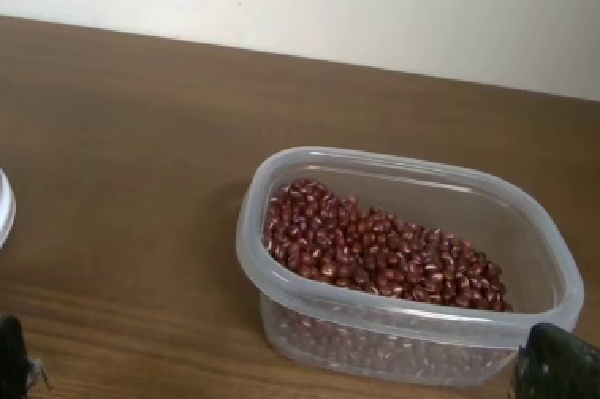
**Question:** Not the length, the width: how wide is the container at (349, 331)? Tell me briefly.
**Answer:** About 0.154 m, judging by the image.

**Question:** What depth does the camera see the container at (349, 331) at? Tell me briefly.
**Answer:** Around 0.229 m.

